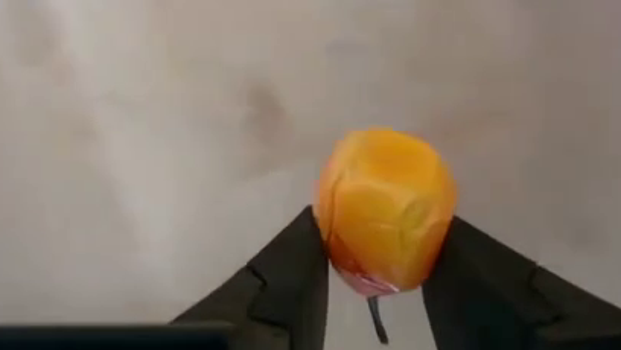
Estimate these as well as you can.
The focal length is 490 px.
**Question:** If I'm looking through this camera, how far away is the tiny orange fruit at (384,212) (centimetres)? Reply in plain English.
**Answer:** Roughly 8.5 centimetres.

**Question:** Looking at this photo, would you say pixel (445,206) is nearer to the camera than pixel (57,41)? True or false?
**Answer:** True.

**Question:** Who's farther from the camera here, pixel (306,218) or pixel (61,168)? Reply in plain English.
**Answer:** Pixel (61,168).

